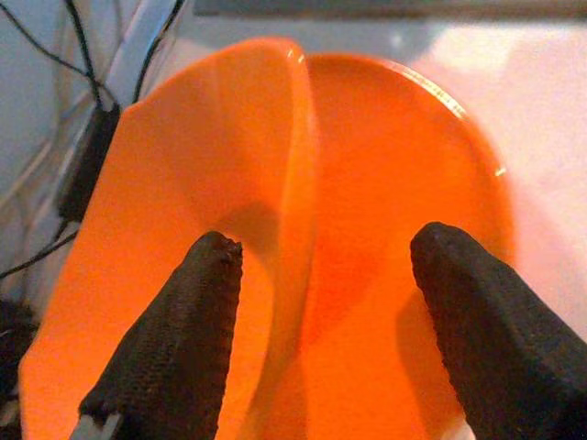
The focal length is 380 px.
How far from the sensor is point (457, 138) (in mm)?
127

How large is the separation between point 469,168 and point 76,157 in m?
0.408

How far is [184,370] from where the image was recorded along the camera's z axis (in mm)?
64

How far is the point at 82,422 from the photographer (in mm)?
55

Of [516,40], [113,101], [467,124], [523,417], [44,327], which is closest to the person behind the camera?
[523,417]

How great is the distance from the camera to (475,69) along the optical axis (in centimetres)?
16.4

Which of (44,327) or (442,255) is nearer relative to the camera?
(442,255)

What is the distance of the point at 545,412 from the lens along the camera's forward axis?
5.5 cm

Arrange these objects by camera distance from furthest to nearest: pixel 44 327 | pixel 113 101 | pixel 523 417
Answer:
pixel 113 101, pixel 44 327, pixel 523 417

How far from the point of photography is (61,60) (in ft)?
1.226

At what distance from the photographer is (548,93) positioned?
0.142 meters

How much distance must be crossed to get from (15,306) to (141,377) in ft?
1.572

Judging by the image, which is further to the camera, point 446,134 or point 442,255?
point 446,134

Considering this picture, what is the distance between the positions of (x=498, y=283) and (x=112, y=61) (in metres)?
0.452

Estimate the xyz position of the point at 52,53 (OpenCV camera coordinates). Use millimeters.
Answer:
(-248, -171, 367)

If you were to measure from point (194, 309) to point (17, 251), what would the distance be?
475mm

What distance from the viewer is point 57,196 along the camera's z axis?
1.343 feet

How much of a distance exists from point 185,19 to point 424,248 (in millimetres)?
395

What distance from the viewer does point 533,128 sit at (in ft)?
0.461

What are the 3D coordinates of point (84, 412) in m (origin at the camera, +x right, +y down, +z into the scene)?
(-0.032, 0.029, 0.056)

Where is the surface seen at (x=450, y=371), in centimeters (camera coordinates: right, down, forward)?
(3.4, 3.3, 8.2)

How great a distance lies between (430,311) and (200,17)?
36.7 centimetres

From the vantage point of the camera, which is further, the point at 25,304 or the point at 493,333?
the point at 25,304
